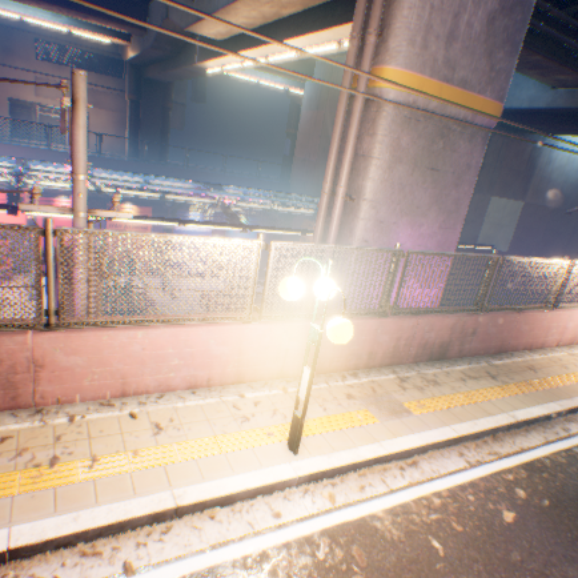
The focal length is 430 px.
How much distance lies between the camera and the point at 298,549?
4.12m

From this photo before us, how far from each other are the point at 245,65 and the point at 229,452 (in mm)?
16743

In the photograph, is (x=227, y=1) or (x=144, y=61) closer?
(x=227, y=1)

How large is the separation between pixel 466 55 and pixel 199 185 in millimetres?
14603

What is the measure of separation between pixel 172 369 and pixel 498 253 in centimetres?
2470

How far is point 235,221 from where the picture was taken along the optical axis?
16719mm

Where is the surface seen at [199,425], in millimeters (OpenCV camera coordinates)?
(-1139, 1756, 5405)

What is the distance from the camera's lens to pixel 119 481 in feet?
14.3

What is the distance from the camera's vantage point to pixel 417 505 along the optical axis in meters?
4.92

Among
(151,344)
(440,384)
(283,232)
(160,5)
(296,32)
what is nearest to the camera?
(151,344)

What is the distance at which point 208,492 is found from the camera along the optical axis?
439 cm

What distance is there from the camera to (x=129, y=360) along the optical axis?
5531mm

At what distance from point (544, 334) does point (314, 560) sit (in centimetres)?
848

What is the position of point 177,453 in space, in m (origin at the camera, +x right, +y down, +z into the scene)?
(-1.27, 1.90, 4.86)

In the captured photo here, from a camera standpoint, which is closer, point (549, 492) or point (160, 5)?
point (549, 492)

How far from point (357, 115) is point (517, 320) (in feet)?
18.2

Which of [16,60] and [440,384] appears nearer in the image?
[440,384]

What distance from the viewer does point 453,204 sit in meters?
9.40

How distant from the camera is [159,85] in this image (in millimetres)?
33570

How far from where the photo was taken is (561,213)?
88.8 ft

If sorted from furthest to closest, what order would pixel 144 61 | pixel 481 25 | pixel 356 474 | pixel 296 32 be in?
pixel 144 61 > pixel 296 32 > pixel 481 25 > pixel 356 474

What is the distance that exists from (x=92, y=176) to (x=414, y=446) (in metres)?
18.5

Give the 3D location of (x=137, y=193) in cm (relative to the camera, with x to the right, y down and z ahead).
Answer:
(-578, -361, 1684)
